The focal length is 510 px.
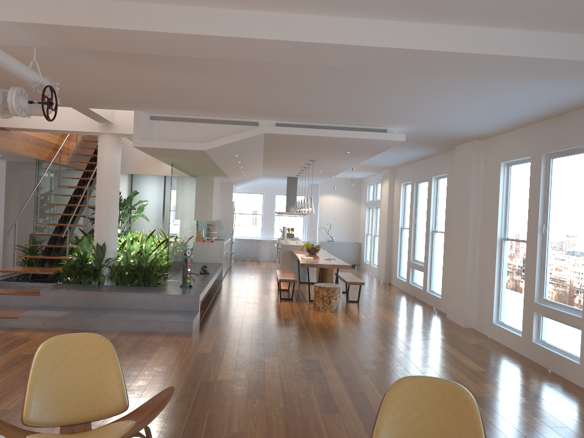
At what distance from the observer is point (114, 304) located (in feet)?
22.1

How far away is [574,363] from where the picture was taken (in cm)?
495

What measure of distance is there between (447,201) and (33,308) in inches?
254

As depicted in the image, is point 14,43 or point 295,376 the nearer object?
point 14,43

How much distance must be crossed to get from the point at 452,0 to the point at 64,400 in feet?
10.5

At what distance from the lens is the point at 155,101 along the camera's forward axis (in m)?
5.61

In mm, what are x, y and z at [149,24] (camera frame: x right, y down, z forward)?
(-892, -1216, 3158)

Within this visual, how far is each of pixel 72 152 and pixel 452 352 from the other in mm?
8001

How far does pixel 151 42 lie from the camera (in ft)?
11.1

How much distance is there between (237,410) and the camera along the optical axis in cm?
389

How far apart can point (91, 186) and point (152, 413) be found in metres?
7.61

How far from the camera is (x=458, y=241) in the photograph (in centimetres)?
767

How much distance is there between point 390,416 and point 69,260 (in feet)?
20.0

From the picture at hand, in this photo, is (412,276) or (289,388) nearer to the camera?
(289,388)

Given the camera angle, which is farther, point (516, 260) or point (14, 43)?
point (516, 260)

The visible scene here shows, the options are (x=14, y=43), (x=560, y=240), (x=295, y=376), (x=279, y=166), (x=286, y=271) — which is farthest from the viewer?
(x=279, y=166)

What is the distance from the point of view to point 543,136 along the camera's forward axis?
224 inches

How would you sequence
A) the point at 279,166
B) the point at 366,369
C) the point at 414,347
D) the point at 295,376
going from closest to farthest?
the point at 295,376 < the point at 366,369 < the point at 414,347 < the point at 279,166

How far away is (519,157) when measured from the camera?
6208 millimetres

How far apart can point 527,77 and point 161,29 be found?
2.65m

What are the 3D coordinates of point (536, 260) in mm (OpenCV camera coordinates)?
(2762, 474, 5717)

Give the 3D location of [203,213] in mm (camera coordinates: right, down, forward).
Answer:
(-1946, -131, 11096)

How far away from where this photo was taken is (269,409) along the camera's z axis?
393cm
